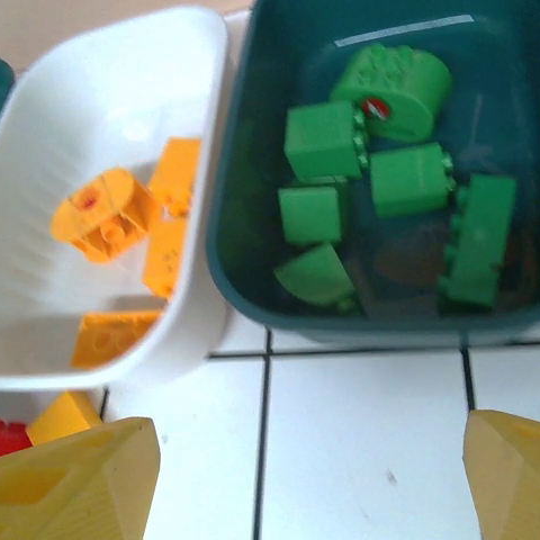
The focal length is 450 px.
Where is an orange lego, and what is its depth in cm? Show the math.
Location: (113, 213)
Edges: (70, 242), (145, 188)
Span in the image = sqrt((145 - 70)**2 + (242 - 188)**2) = 92 px
Actual span ~ 5.6 cm
Distance = focal length * actual span / span in the image = 450 * 5.6 / 92 = 27.4 cm
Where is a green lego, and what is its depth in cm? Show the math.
Location: (401, 84)
Edges: (346, 69), (438, 110)
Span in the image = sqrt((438 - 346)**2 + (110 - 69)**2) = 101 px
Actual span ~ 5.8 cm
Distance = focal length * actual span / span in the image = 450 * 5.8 / 101 = 25.8 cm
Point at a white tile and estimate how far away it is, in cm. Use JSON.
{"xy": [365, 433], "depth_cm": 20.8}
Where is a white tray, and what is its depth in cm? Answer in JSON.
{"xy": [100, 104], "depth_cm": 34.0}
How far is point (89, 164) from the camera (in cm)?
33.9
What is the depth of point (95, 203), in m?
0.275
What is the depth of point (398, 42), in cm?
29.5
